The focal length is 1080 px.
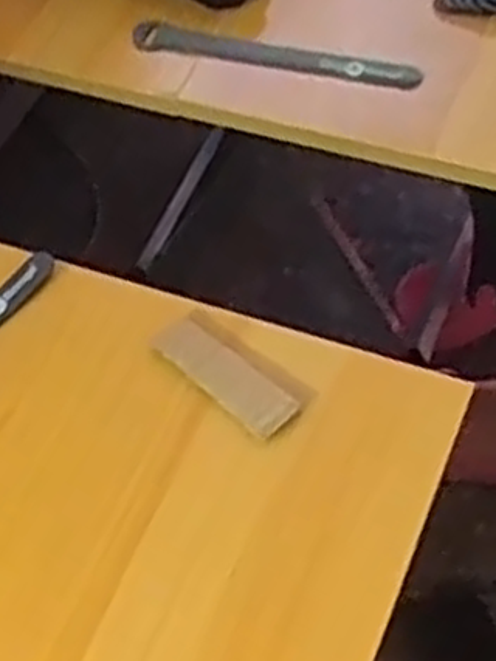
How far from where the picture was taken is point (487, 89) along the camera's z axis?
2.640 ft

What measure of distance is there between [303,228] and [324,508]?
89.1cm

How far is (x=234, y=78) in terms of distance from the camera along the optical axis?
76.6cm

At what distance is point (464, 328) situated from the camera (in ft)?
3.801

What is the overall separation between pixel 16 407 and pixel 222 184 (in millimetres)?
861

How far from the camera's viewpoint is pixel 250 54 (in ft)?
2.511

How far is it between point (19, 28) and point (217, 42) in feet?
0.464

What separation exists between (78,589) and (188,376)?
126 mm

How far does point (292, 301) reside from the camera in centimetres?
150.3

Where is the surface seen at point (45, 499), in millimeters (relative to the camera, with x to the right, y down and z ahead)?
(-98, 82, 515)

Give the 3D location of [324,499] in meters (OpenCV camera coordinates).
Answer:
(0.038, 0.084, 0.533)

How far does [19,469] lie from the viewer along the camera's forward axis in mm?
521

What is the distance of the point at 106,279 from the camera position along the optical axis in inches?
23.49

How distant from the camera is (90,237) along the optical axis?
1466 millimetres

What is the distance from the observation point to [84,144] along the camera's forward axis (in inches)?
54.68

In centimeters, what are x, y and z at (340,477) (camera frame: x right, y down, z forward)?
(4.5, 7.3, 53.4)

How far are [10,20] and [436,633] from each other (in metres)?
0.639
